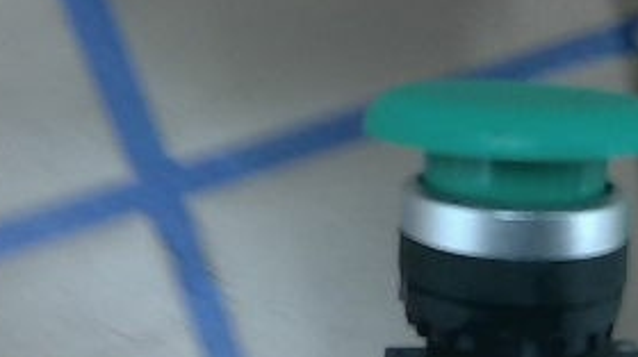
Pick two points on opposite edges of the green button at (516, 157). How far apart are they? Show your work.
Actual span ~ 1.6 cm
Endpoints: (513, 208), (522, 85)
Span in the image = sqrt((522 - 513)**2 + (208 - 85)**2) = 123 px
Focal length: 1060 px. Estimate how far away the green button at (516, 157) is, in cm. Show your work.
Distance = focal length * actual span / span in the image = 1060 * 1.6 / 123 = 13.8 cm
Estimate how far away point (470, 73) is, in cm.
26.7
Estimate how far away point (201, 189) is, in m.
0.26
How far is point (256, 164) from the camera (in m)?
0.26
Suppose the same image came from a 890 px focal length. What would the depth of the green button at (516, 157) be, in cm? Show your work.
Distance = focal length * actual span / span in the image = 890 * 1.6 / 123 = 11.6 cm
